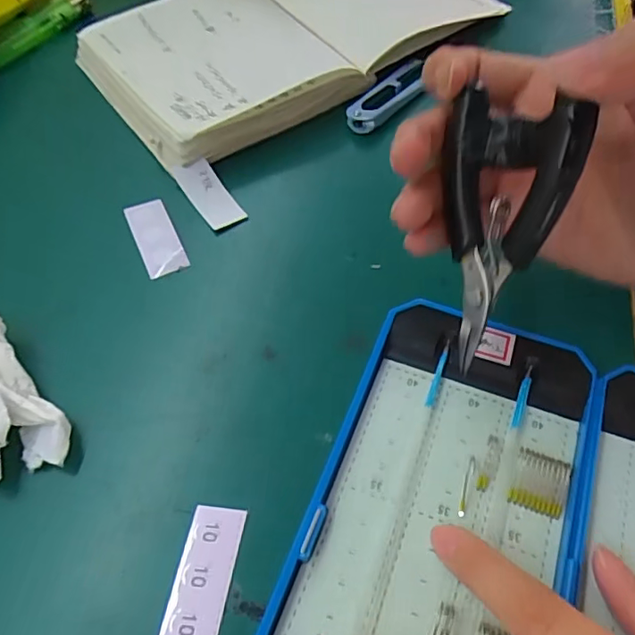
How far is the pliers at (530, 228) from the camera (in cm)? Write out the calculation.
Edges: (557, 95), (464, 374)
Actual size parallel to the image plane ≈ 10.1 cm
Size in pixels = √((557 − 464)² + (374 − 95)²) = 294 px
Focal length ≈ 540 px
Distance = focal length × actual size / size in pixels = 540 × 10.1 / 294 = 18.6 cm
